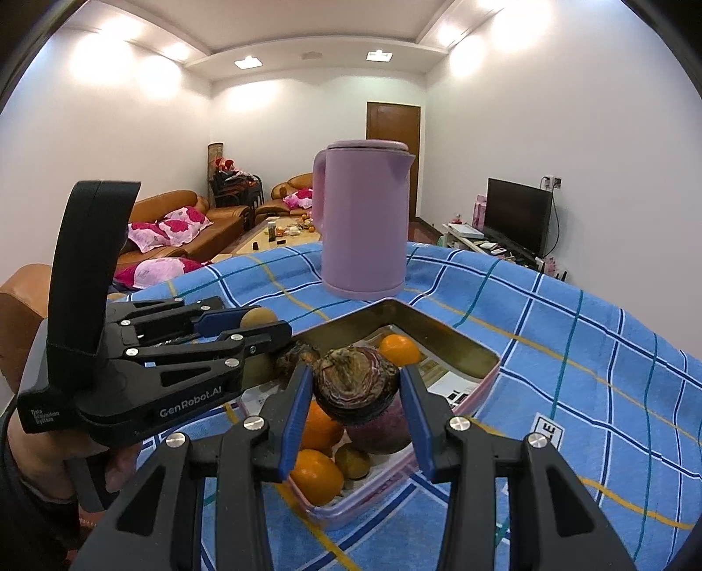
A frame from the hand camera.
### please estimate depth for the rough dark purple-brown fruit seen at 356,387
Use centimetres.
Estimated at 11.3 cm.

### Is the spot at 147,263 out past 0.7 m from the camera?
Yes

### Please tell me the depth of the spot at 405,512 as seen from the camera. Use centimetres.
The spot at 405,512 sits about 14.0 cm away.

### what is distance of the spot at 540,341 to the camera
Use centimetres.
29.0 cm, roughly.

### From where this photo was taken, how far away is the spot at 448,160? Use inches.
Depth: 116.6 in.

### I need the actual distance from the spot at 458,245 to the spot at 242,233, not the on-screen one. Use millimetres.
The distance is about 2479 mm.

